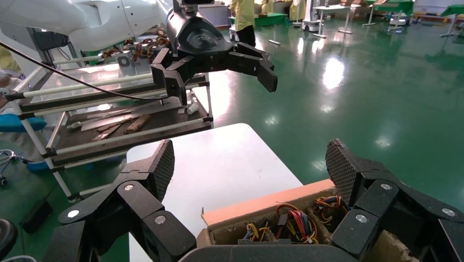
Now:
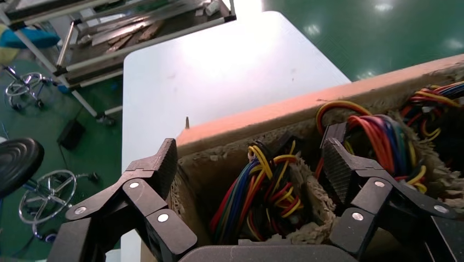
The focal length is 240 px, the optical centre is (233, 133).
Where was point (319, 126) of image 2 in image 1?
[277, 215]
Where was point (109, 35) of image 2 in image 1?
[98, 123]
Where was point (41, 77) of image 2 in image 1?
[13, 155]
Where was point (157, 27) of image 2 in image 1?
[144, 119]
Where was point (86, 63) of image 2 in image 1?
[76, 147]
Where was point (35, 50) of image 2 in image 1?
[33, 135]
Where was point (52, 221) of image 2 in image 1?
out of view
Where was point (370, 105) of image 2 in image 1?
[299, 205]
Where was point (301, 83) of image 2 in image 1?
[265, 180]
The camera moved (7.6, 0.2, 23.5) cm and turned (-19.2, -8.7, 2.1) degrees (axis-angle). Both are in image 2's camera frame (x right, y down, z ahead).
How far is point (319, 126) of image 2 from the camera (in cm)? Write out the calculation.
Same point in image 1: (277, 215)
Lens distortion: small
Without the rotation = (277, 215) rotated by (19.2, 8.7, -2.1) degrees = (314, 131)
Shift in x = 314 - 319 = -5 px, too small to triangulate
Depth: about 19.3 cm
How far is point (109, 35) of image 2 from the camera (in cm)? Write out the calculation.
Same point in image 1: (98, 123)
Lens distortion: small
Without the rotation = (98, 123) rotated by (19.2, 8.7, -2.1) degrees = (134, 46)
Shift in x = 134 - 109 = 25 px
Pixels from centre = 134 - 233 = -99 px
Depth = (focal length * move right - pixels from centre * move ahead) / shift = (240 * 7.6 - (-99) * 23.5) / 25 = (1824 - (-2326.5)) / 25 = 4150.5 / 25 = 166.0 cm
